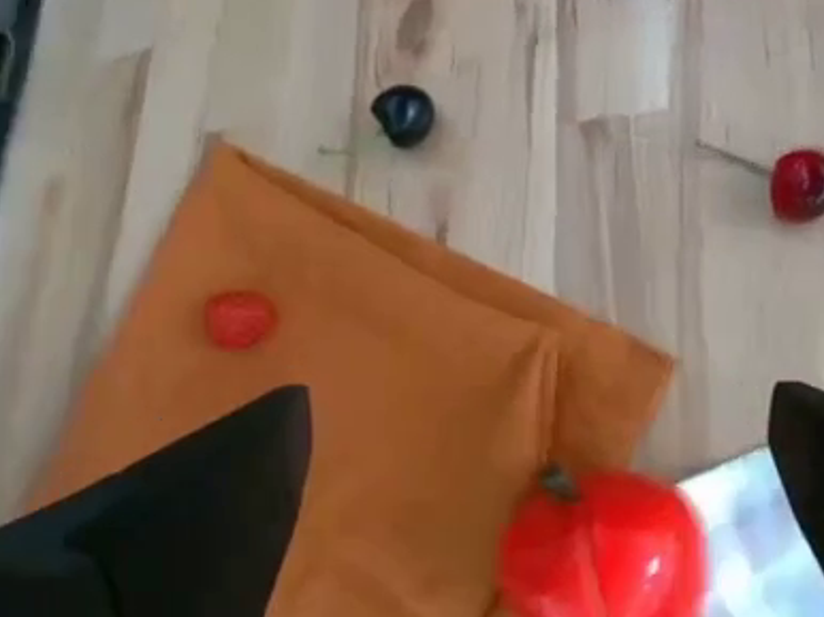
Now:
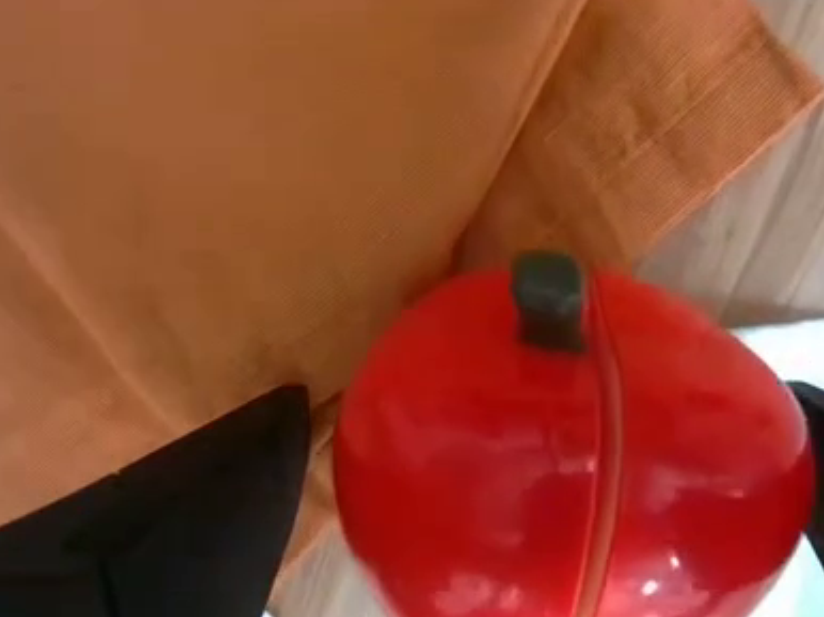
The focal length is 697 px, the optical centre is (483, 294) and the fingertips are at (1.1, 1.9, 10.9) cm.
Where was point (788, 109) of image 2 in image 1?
[663, 375]
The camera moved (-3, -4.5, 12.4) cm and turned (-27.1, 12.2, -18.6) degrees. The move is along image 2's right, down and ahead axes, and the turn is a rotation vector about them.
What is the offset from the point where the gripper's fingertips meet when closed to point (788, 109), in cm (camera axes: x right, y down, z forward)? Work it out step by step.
Match in image 1: (663, 375)
Lens distortion: small
Without the rotation = (663, 375) rotated by (27.1, -12.2, 18.6) degrees = (534, 73)
Shift in x = 534 - 788 = -254 px
Pixels from centre = 534 - 483 = 51 px
Depth = (focal length · move right - pixels from centre · move ahead) / shift = (697 · (-3) - 51 · 12.4) / (-254) = (-2091 - 632.4) / (-254) = -2723.4 / (-254) = 10.7 cm
Right of the camera = (x - centre x) · depth / focal length = (788 - 483) · 10.7 / 697 = 4.7 cm
Down from the camera = (y - centre y) · depth / focal length = (109 - 294) · 10.7 / 697 = -2.8 cm
Offset = (right, down, depth) - fingertips = (4.7, -2.8, 10.7) - (1.1, 1.9, 10.9) = (3.6, -4.7, -0.2) cm
Between the fingers? no
